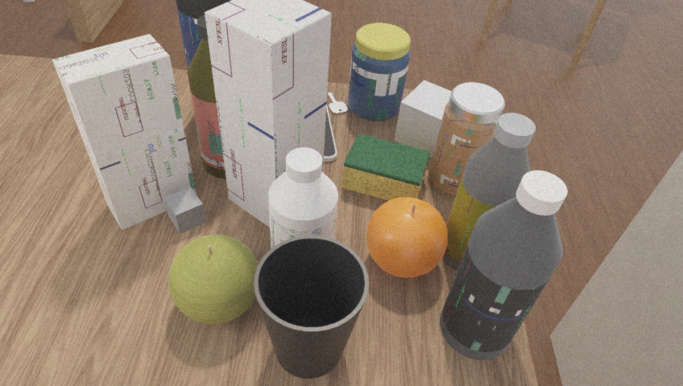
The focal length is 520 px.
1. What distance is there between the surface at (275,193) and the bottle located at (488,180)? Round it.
0.18 m
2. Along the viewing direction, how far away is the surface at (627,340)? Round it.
0.92 m
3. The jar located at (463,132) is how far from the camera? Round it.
0.53 m
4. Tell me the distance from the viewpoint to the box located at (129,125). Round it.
0.46 m
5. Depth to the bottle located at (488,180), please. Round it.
0.44 m
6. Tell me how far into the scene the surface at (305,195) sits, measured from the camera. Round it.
0.43 m
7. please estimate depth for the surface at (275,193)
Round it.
0.44 m
